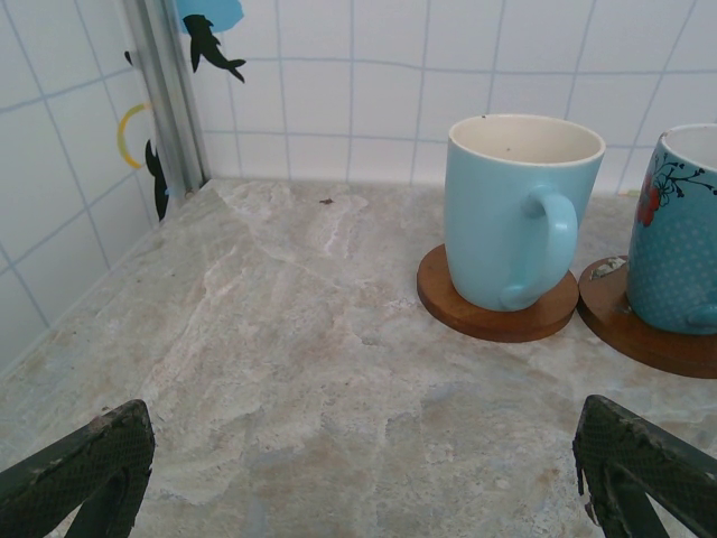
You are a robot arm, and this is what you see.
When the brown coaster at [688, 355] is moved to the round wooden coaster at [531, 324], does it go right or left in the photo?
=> left
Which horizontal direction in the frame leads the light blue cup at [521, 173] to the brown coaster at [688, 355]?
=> right
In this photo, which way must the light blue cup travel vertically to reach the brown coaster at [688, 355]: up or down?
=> down
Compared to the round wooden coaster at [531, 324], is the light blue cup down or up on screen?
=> up
